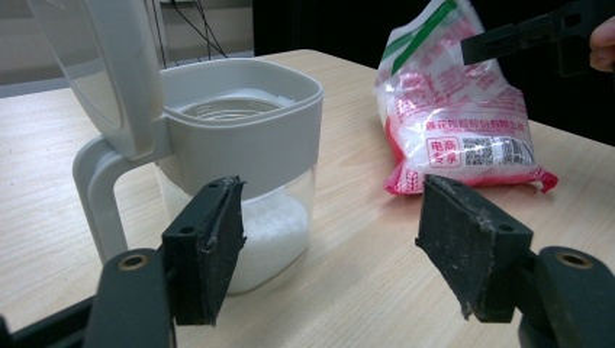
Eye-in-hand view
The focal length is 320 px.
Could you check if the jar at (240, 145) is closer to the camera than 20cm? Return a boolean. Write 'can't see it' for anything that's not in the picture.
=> true
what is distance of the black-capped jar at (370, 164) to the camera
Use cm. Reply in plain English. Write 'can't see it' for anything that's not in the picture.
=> can't see it
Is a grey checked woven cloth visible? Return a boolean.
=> false
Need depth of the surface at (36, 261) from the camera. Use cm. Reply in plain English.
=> The depth is 18.1cm.
